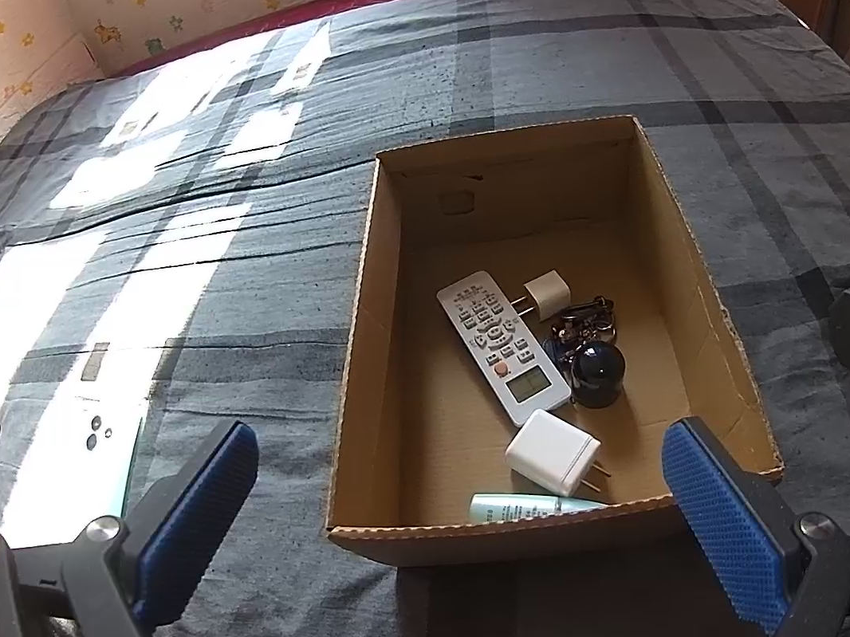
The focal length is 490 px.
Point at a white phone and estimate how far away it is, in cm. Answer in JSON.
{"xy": [96, 449], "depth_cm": 36.4}
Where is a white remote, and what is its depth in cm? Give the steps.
Pixel: (502, 347)
Edges: (475, 362), (528, 328)
Apparent size = √((528 − 475)² + (362 − 328)²) = 63 px
Physical size ≈ 4.7 cm
Distance = focal length × physical size ÷ apparent size = 490 × 4.7 ÷ 63 = 36.6 cm
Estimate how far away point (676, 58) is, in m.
0.64
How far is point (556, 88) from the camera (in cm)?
61.9
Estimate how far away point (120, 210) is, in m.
0.64
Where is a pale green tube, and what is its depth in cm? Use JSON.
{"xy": [529, 505], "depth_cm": 28.0}
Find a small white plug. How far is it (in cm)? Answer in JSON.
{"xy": [545, 293], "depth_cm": 37.6}
